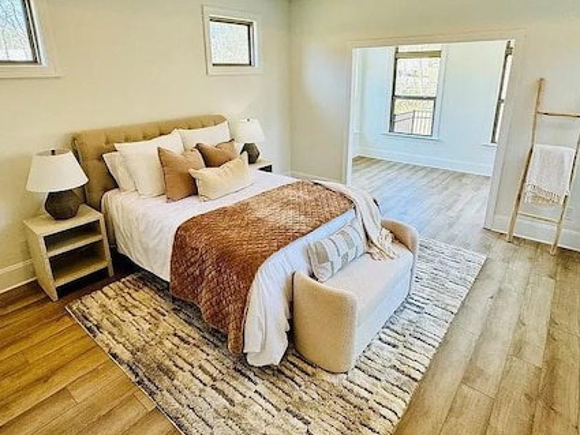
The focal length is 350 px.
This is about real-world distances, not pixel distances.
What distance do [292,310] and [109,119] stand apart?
2.30 metres

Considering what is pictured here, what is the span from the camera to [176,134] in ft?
10.4

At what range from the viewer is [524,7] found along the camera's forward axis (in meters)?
2.84

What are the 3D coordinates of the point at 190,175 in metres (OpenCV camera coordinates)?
(-0.80, -0.36, 2.77)

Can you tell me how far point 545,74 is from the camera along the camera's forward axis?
9.63 ft

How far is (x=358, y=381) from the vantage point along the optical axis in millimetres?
2008

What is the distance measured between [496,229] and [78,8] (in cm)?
431

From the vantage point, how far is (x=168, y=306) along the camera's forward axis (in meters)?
2.57

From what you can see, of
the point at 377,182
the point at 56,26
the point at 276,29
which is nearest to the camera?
the point at 56,26

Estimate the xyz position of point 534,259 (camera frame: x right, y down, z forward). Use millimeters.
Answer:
(2130, 342, 3130)

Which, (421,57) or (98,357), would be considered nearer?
(98,357)

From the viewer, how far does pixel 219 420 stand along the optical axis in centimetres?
182

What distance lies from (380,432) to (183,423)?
36.6 inches

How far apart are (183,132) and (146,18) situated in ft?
3.54

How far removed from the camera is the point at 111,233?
293cm

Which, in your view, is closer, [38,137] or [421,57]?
[38,137]

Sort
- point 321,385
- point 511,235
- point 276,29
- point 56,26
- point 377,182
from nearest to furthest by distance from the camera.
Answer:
point 321,385, point 56,26, point 511,235, point 276,29, point 377,182

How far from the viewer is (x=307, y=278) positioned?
197 centimetres

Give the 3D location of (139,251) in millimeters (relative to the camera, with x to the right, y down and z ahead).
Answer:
(-1136, 236, 2666)

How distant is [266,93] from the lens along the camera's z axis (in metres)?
4.37

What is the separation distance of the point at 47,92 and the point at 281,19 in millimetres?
2894

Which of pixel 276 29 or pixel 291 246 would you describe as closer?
pixel 291 246

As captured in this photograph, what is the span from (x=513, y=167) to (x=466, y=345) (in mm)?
1998
